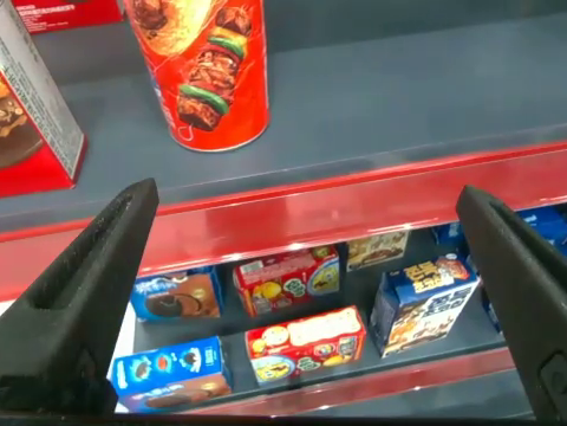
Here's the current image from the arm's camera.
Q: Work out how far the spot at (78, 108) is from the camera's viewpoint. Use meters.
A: 0.271 meters
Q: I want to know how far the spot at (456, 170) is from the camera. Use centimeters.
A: 21.8 centimeters
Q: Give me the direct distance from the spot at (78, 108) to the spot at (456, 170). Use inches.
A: 10.0 inches
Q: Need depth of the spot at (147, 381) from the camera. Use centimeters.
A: 45.7 centimeters
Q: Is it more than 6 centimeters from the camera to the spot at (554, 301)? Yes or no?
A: yes
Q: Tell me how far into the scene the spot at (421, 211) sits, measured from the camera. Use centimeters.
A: 22.6 centimeters
